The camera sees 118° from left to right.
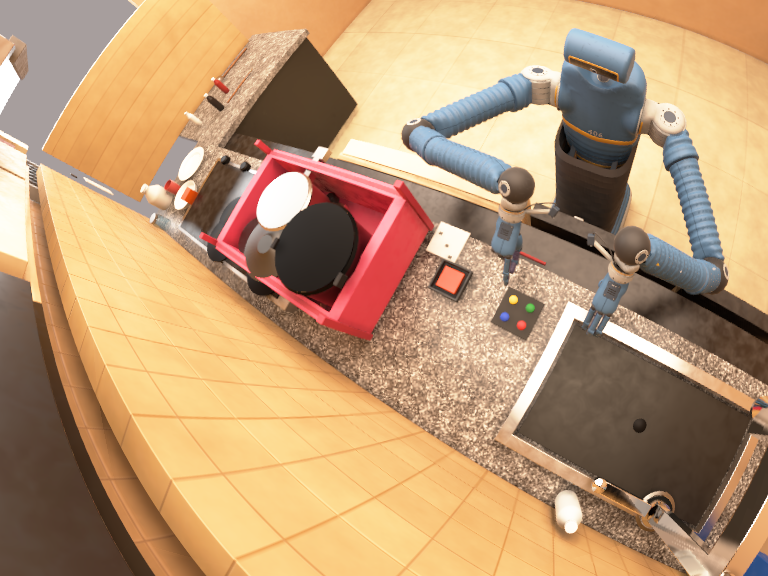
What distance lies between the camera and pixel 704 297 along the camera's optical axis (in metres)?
0.934

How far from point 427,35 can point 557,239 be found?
9.291 feet

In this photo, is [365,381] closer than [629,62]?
No

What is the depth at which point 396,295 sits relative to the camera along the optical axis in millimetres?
1311

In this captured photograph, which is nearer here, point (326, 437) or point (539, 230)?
point (326, 437)

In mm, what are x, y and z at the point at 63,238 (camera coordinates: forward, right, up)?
(772, -903, 139)

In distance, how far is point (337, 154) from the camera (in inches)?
114.56

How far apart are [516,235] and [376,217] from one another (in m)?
0.671

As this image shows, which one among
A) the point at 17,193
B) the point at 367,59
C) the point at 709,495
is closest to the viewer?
the point at 17,193

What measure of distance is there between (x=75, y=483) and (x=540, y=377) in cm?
108.2

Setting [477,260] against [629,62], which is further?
[477,260]

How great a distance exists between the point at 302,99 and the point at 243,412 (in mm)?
2493

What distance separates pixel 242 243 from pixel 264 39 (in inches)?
79.18

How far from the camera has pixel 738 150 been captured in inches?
62.30

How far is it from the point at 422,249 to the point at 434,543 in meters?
0.992

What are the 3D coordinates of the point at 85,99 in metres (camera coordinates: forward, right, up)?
(1.704, -2.001, 1.264)

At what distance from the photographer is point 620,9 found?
7.165 ft

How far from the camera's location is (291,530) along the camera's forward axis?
36.9 centimetres

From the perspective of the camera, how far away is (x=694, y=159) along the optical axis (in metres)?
0.841

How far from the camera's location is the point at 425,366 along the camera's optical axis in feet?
3.931

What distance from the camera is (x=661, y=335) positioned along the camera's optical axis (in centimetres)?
90.8

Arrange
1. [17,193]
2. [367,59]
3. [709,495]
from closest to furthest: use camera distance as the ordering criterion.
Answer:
1. [17,193]
2. [709,495]
3. [367,59]

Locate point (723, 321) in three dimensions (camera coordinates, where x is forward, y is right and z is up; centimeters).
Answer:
(85.5, 110.5, -10.9)
